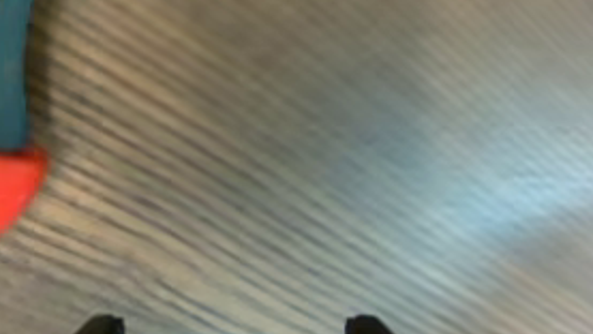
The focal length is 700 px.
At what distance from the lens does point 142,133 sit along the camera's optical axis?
0.124 m

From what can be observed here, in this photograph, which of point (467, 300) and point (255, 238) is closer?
point (255, 238)

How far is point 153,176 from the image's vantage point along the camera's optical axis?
0.421ft

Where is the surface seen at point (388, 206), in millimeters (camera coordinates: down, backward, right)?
(8, -150, 19)

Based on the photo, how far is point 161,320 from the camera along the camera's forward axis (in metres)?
0.142

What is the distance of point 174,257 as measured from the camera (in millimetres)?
137

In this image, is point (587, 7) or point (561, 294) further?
point (561, 294)

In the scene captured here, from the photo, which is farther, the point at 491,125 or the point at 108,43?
the point at 491,125

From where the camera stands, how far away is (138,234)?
0.132 metres

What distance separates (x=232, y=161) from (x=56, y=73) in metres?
0.037

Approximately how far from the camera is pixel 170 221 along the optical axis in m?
0.133

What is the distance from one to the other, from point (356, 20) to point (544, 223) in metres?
0.071

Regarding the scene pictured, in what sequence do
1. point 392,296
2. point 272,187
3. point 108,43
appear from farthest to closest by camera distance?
point 392,296, point 272,187, point 108,43

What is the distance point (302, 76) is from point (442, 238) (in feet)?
0.172

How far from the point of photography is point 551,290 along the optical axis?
6.95 inches

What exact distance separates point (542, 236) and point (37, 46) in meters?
0.121

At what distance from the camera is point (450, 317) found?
169mm

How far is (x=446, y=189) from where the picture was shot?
6.03 inches

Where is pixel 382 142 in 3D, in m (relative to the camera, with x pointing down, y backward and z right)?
(-0.005, -0.143, 0.017)

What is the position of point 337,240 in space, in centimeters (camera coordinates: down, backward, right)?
(1.5, -14.9, 0.8)

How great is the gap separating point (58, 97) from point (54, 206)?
0.021 m

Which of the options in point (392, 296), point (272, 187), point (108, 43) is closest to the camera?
point (108, 43)

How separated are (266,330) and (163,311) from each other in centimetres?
2.3
